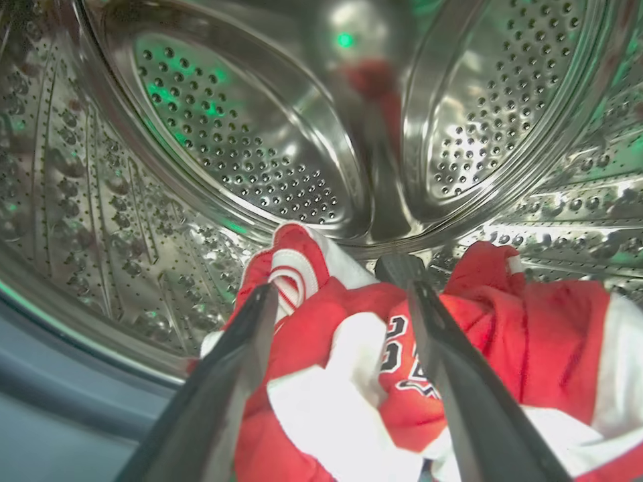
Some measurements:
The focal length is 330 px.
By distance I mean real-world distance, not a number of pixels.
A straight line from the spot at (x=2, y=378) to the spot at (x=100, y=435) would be 3.9 centimetres long.
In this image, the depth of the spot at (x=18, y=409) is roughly 11.5 centimetres.
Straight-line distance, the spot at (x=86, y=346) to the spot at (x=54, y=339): 1.2 centimetres.
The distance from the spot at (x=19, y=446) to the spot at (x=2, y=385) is 2.3 centimetres.
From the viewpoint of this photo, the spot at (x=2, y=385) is 11.6 centimetres away.
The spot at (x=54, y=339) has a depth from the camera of 14.0 centimetres.
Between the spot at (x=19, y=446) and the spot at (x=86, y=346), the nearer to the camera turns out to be the spot at (x=19, y=446).
